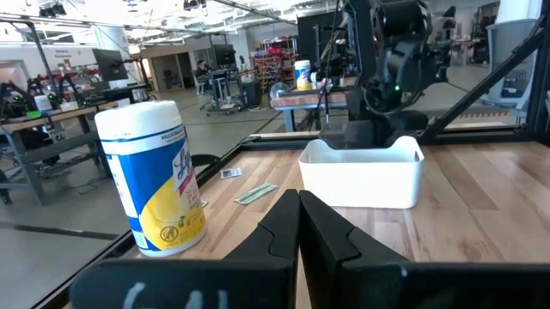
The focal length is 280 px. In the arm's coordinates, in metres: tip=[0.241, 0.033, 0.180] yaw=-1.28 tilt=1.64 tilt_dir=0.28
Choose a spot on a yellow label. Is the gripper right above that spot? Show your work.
Yellow label: pixel (172, 216)
Going straight down, the gripper lands: below the image
Offset right in the image ~ -0.170 m
Offset up in the image ~ 0.242 m
Image right, in the arm's axes = (cos(yaw), sin(yaw)) = (cos(-1.28), sin(-1.28)) = (0.287, -0.958)
Image up, in the arm's axes = (-sin(yaw), cos(yaw)) = (0.958, 0.287)
Move = offset right * image right + offset up * image up = -0.170 * (0.287, -0.958) + 0.242 * (0.958, 0.287) = (0.183, 0.232) m
New position = tip + move = (0.241, 0.033) + (0.183, 0.232) = (0.424, 0.265) m
Distance to move = sqrt(0.183**2 + 0.232**2) = 0.295 m
Lined up (within 0.02 m)? 0.295 >= 0.02, so no
